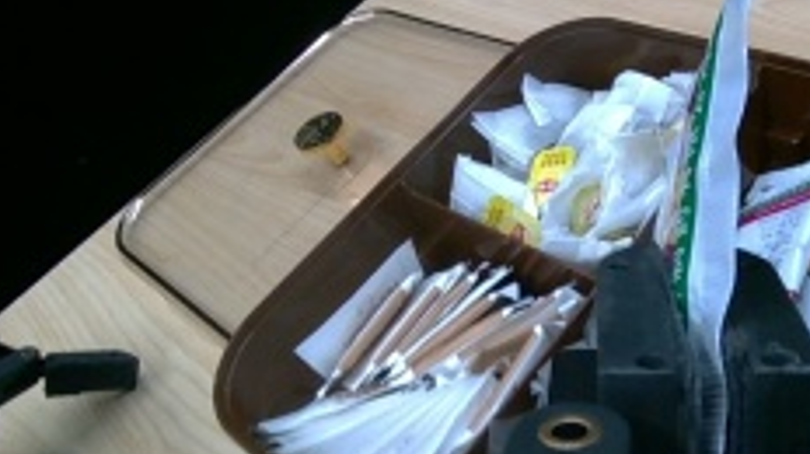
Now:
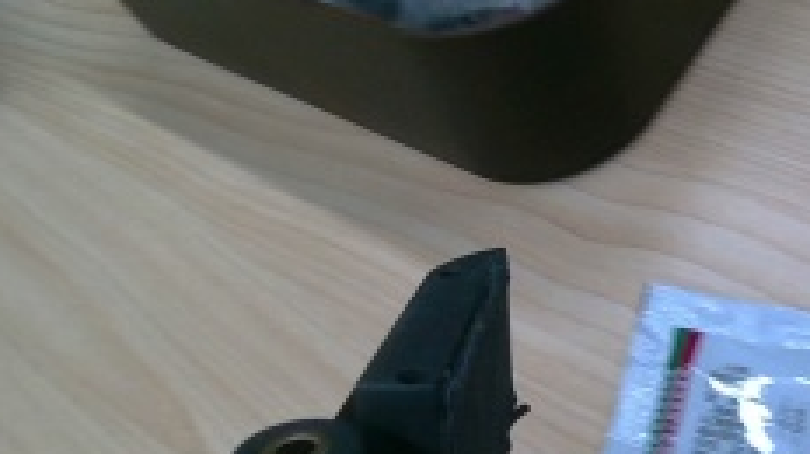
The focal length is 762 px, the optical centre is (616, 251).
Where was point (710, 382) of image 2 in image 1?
out of view
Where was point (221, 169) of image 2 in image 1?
out of view
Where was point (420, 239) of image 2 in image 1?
out of view
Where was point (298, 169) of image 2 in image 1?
out of view
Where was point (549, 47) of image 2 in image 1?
out of view
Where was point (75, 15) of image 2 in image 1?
hidden
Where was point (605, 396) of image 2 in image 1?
out of view
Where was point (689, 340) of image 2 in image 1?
out of view
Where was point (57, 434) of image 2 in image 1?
out of view
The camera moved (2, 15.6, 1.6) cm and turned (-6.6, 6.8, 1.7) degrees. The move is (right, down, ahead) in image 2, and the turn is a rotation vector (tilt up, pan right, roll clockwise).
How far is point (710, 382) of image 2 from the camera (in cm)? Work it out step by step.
Match in image 1: out of view, so can't triangulate
Depth ~ 18.9 cm
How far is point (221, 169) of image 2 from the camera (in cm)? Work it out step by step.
Match in image 1: out of view, so can't triangulate
Depth ~ 26.5 cm
